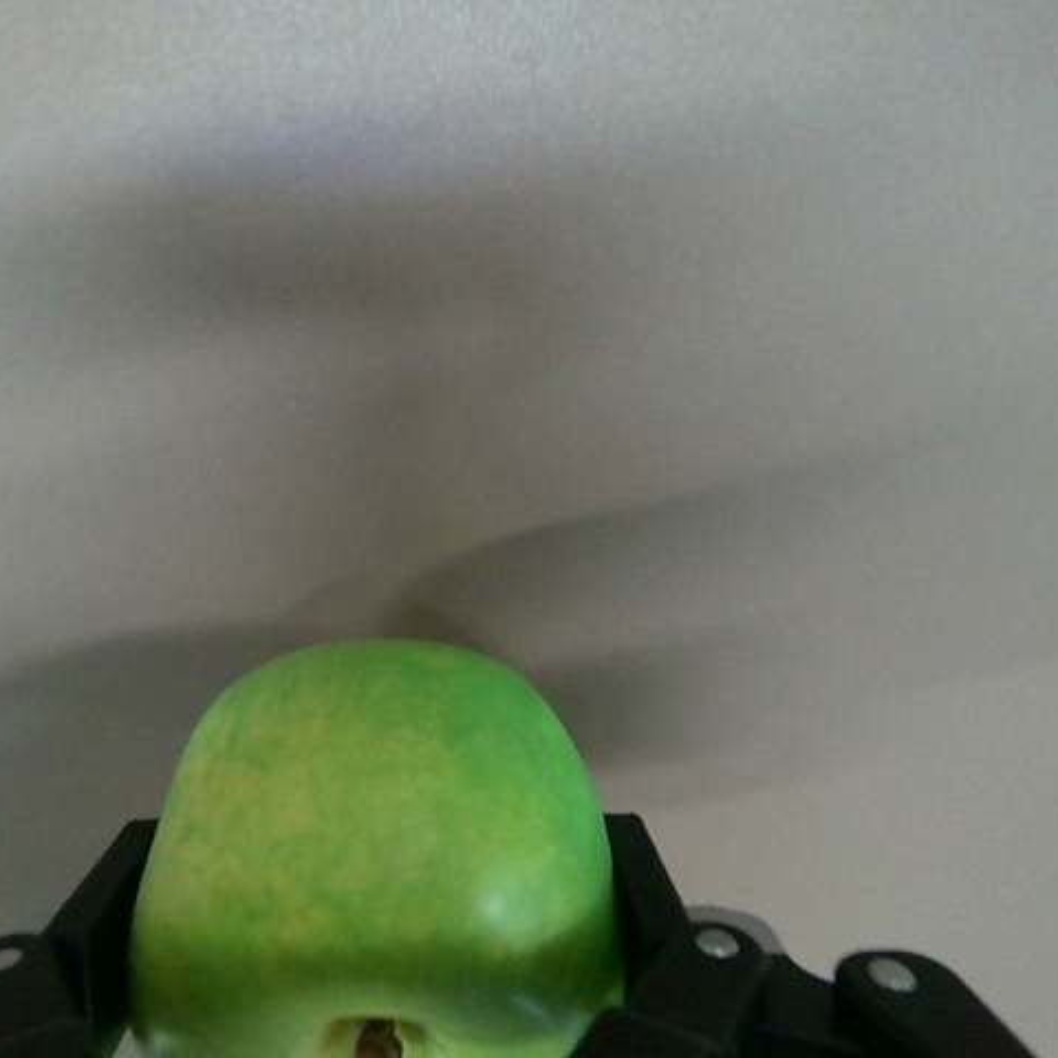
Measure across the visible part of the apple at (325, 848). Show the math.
Actual span ≈ 6.9 cm
Edges: (153, 848), (607, 848)
Span in the image = 607 − 153 = 454 px
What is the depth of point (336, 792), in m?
0.120
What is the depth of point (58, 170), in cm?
14.1
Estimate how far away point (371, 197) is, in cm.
14.3
